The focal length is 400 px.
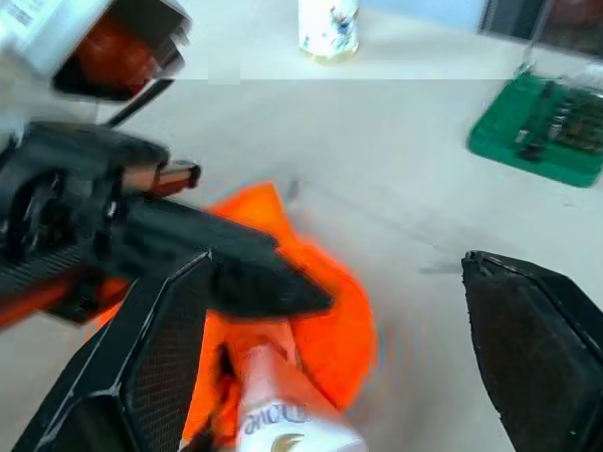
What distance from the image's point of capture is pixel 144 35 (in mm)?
121

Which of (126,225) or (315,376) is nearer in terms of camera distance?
(126,225)

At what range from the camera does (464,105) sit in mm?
390

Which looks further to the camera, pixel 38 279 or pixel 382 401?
pixel 382 401

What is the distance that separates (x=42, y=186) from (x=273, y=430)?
0.108m

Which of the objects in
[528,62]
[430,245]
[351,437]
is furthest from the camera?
[528,62]

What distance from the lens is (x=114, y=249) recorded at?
4.70 inches

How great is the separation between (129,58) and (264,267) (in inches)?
3.10

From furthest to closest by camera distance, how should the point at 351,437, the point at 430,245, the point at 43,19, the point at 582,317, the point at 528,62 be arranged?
1. the point at 528,62
2. the point at 430,245
3. the point at 351,437
4. the point at 43,19
5. the point at 582,317

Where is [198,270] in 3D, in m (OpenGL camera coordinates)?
(-0.023, -0.010, -0.088)

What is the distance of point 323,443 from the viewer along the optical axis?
132mm

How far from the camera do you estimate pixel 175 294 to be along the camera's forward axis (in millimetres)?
74

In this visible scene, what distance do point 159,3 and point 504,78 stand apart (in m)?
0.414

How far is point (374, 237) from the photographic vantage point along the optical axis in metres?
0.274

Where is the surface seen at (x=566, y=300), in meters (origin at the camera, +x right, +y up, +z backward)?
(0.047, -0.013, -0.069)

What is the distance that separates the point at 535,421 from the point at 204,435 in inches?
6.16

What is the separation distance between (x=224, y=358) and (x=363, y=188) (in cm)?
17.9

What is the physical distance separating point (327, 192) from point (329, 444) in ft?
0.663

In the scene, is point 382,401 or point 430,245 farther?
point 430,245

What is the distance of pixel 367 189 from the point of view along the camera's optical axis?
31.0cm

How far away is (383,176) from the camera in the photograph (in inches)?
12.60

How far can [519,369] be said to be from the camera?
0.242ft

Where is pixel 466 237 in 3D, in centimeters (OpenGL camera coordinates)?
(11.3, -0.8, -27.2)
